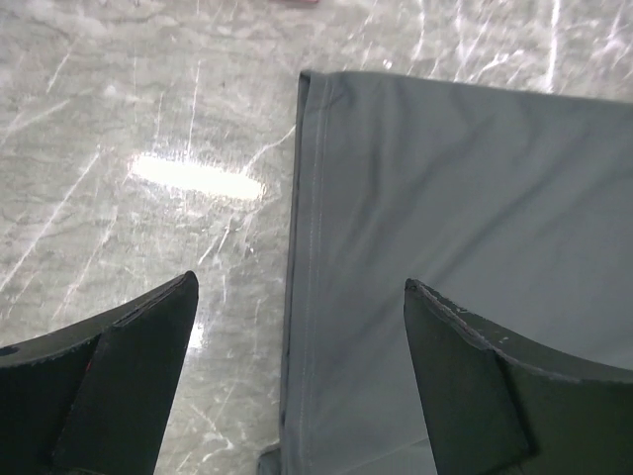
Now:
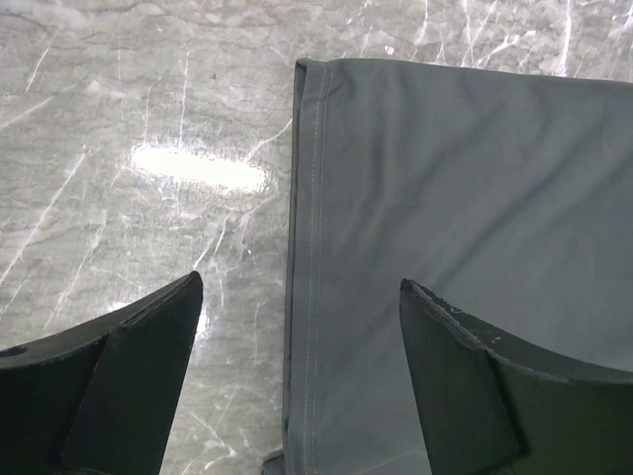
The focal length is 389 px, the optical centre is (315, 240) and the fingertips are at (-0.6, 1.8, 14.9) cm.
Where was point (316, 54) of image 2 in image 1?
[319, 66]
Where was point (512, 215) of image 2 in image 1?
[503, 220]
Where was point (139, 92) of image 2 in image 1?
[153, 97]
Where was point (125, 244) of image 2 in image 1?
[133, 240]
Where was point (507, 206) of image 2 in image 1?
[498, 211]
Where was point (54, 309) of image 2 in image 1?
[63, 300]
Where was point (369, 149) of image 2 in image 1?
[367, 156]
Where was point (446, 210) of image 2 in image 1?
[440, 214]
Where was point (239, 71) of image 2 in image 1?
[247, 80]
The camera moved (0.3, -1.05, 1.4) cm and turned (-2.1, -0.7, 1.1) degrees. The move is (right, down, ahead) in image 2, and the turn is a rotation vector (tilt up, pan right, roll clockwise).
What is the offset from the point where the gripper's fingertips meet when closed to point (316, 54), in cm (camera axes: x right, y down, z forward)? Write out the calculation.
Same point in image 1: (319, 66)
Lens distortion: small
Corrected for the turn = (319, 66) rotated by (2.1, 0.7, -1.1) degrees = (320, 48)
Disparity in y = 48 - 54 = -6 px, too small to triangulate
Depth by eye ≈ 27.4 cm
Right of the camera = (x - centre x) × depth / focal length = (316 - 315) × 27.4 / 389 = 0.1 cm
Down from the camera = (y - centre y) × depth / focal length = (54 - 240) × 27.4 / 389 = -13.1 cm
Offset = (right, down, depth) - fingertips = (0.1, -13.1, 27.4) - (-0.6, 1.8, 14.9) = (0.7, -14.9, 12.5) cm
Would the fingertips close on that exact spot? no
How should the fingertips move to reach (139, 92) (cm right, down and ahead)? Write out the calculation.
Same point in image 1: (153, 97)
Lens distortion: small
Corrected for the turn = (153, 97) rotated by (2.1, 0.7, -1.1) degrees = (153, 85)
Disparity in x = 153 - 139 = 14 px
Pixels from centre = 153 - 315 = -162 px
Depth = (focal length × move right - pixels from centre × move ahead) / disparity = (389 × 0.3 - (-162) × 1.4) / 14 = (116.7 - (-226.8)) / 14 = 343.5 / 14 = 24.5 cm
Right of the camera = (x - centre x) × depth / focal length = (139 - 315) × 24.5 / 389 = -11.1 cm
Down from the camera = (y - centre y) × depth / focal length = (92 - 240) × 24.5 / 389 = -9.3 cm
Offset = (right, down, depth) - fingertips = (-11.1, -9.3, 24.5) - (-0.6, 1.8, 14.9) = (-10.5, -11.1, 9.6) cm
Would the fingertips close on that exact spot? no
